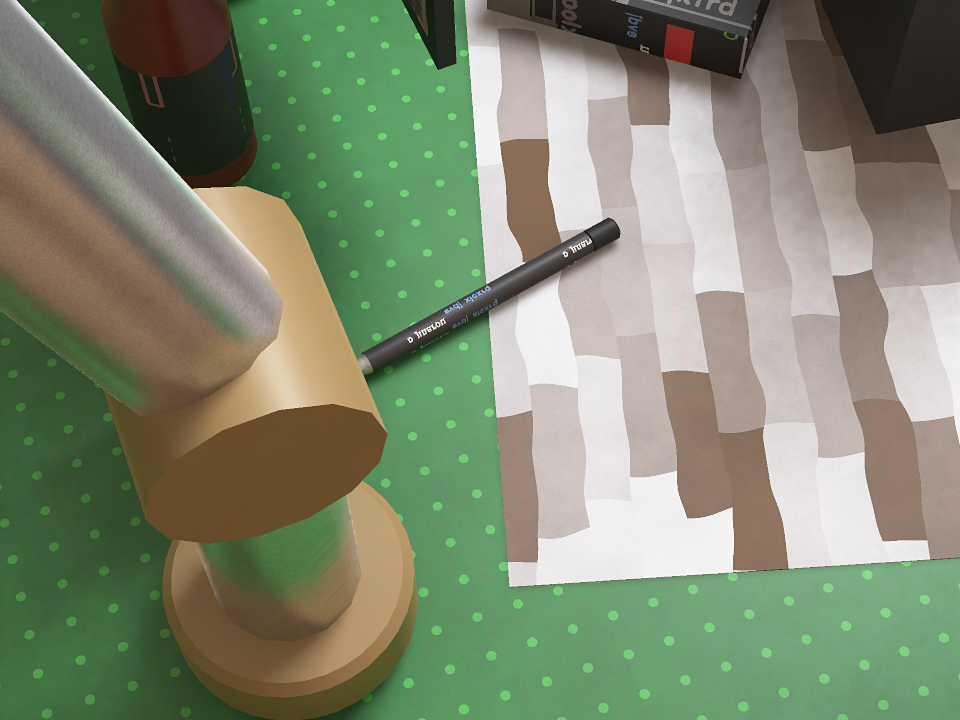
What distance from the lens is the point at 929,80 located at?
76.5 centimetres

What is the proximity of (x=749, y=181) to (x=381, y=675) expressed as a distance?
28.1 centimetres

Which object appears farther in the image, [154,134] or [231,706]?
[154,134]

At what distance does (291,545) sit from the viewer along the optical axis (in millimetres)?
573

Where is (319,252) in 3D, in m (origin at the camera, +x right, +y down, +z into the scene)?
(-0.070, -0.047, 0.768)

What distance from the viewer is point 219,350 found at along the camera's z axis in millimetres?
463

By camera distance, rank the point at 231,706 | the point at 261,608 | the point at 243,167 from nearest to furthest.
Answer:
the point at 261,608 → the point at 231,706 → the point at 243,167

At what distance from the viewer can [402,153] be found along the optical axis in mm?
793

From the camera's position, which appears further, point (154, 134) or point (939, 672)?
point (154, 134)

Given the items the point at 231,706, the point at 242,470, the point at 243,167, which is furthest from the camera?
the point at 243,167

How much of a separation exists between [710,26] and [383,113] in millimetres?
154

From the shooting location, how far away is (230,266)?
0.46m

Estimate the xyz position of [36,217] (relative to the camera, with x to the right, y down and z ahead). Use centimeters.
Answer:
(-9.8, -3.1, 38.6)

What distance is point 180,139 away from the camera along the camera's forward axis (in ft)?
2.45

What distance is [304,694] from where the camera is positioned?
0.64 meters

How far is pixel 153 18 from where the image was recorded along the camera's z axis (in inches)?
27.15

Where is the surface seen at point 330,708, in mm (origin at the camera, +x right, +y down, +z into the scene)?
(-56, 131, 656)

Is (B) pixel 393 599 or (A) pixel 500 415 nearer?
(B) pixel 393 599

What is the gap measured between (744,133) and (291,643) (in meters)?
0.32

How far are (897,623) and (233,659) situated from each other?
255 mm

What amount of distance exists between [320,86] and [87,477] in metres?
0.22

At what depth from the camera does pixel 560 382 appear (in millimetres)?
733

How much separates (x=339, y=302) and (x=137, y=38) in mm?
141
